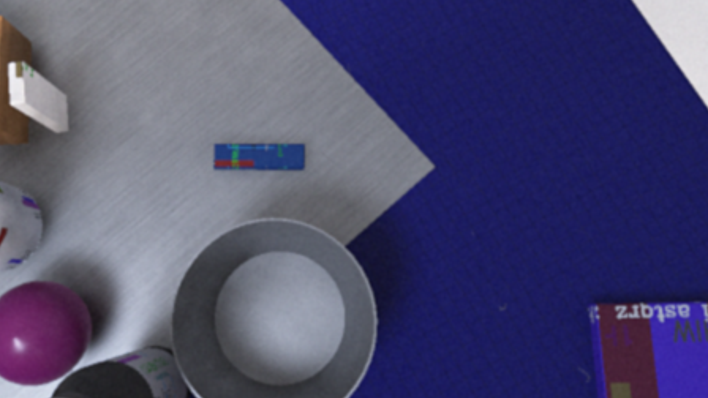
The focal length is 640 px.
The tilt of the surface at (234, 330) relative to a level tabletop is 0°.
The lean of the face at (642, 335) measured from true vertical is 90°.
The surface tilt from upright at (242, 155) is 90°.
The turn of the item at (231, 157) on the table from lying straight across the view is 0°.
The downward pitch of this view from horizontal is 81°.
